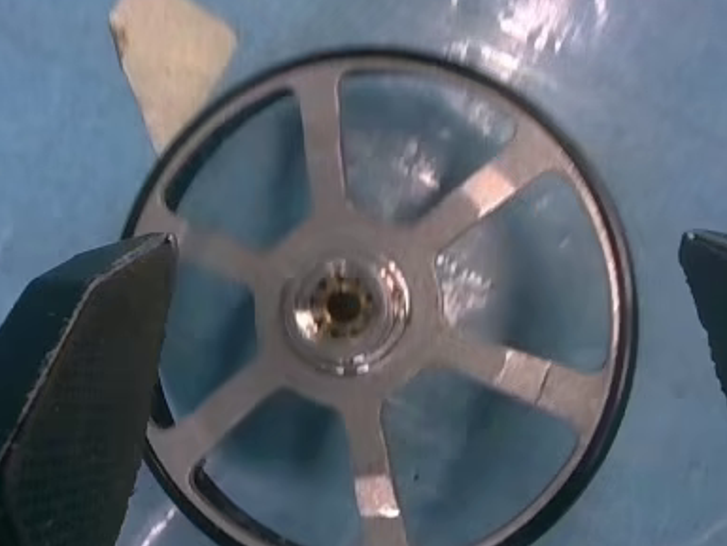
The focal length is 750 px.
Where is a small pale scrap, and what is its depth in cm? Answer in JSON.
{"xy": [174, 50], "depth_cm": 14.7}
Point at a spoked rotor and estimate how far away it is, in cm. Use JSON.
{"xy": [380, 312], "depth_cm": 13.1}
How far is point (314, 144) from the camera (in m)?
0.136
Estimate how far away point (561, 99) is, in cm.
14.8
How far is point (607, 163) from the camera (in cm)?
14.8
